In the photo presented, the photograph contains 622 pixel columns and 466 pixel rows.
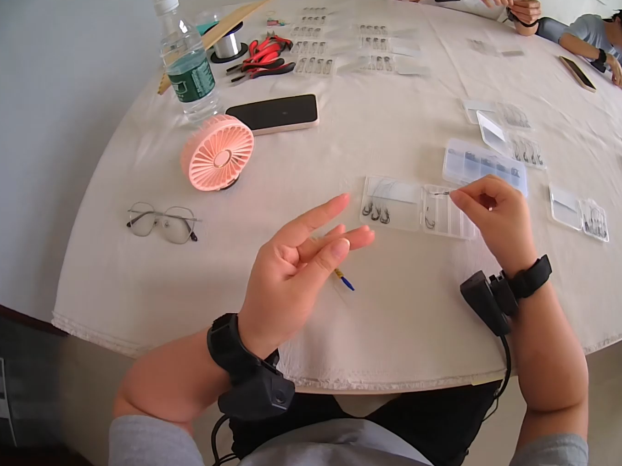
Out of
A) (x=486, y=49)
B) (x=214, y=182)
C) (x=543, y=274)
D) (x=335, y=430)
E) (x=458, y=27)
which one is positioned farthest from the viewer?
(x=458, y=27)

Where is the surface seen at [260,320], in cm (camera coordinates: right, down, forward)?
(-3.8, 6.5, 20.0)

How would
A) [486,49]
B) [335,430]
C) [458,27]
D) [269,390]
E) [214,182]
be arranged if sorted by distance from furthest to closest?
[458,27]
[486,49]
[335,430]
[214,182]
[269,390]

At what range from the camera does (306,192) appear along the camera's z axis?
34.7 cm

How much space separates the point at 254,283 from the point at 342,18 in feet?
2.220

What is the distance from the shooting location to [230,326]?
21.1 centimetres

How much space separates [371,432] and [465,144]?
1.556ft

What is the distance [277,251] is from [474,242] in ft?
0.801

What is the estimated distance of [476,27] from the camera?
21.51 inches

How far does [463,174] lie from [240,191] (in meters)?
0.296

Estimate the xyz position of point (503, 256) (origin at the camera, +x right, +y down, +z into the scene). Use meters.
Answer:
(0.188, 0.024, 0.230)

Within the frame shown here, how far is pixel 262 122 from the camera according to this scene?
394mm

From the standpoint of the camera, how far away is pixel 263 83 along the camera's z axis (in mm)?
451

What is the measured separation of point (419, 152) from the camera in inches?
14.25

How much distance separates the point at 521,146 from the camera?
1.158 ft

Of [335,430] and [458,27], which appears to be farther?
[458,27]

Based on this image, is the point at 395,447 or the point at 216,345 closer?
the point at 216,345

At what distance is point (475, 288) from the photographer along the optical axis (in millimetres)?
236

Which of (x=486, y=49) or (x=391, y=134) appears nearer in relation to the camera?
(x=391, y=134)

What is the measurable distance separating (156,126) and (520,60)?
850 mm

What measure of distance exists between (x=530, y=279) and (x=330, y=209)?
0.205 meters

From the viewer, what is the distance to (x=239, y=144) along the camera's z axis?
30.4 centimetres

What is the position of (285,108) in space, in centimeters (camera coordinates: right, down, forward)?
(-4.3, -19.0, 40.3)
